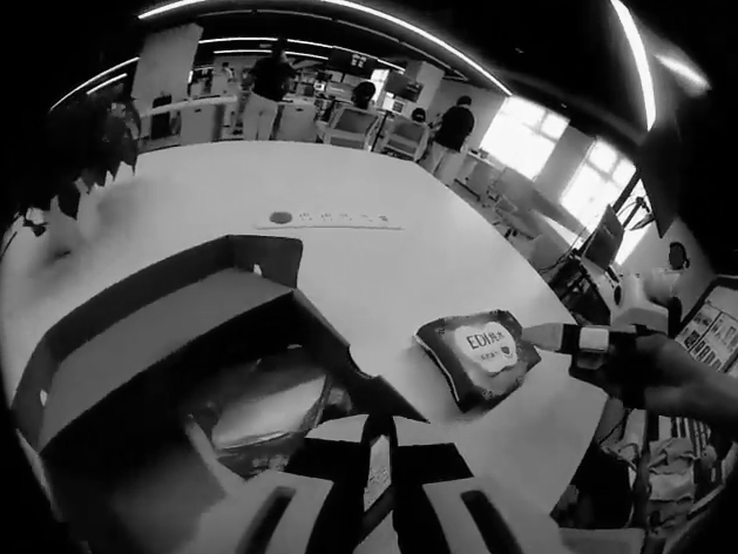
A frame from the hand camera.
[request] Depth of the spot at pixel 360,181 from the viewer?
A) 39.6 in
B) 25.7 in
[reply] B
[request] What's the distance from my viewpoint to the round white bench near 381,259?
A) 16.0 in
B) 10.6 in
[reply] A
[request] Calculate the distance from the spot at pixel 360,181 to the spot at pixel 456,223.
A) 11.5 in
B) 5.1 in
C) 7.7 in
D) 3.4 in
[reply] A
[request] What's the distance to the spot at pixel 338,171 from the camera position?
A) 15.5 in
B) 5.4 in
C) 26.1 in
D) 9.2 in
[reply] C
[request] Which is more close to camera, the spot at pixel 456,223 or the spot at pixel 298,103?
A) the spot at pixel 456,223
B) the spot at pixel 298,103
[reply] A
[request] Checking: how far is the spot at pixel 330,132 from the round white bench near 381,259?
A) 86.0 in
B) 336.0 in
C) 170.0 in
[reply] A
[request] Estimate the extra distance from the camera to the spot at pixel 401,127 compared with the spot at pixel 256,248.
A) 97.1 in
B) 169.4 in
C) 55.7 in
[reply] A
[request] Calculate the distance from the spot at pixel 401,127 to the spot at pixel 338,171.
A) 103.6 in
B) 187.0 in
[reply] A
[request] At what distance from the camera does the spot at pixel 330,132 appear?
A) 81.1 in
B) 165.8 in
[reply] A
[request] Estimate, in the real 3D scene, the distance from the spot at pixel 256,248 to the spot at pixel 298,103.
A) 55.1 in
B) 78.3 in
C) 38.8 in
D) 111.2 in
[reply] D
